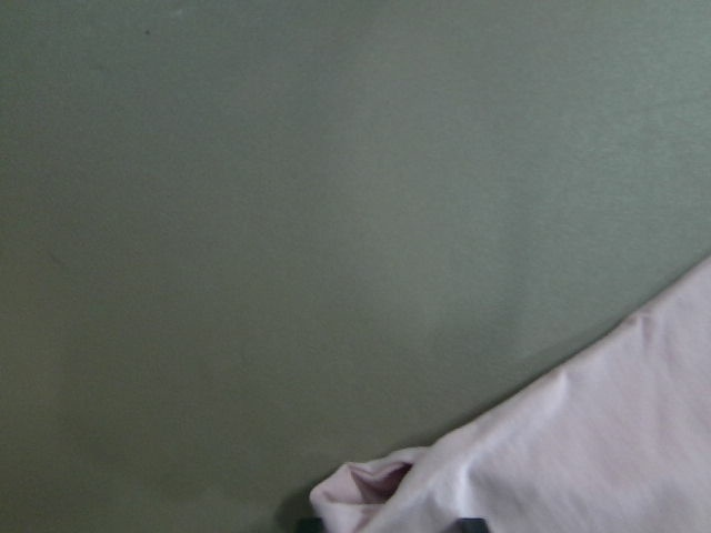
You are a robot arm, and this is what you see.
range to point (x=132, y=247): 17.2cm
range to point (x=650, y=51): 18.6cm
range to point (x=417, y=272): 17.5cm
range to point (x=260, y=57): 18.1cm
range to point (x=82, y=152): 17.5cm
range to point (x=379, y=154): 17.9cm
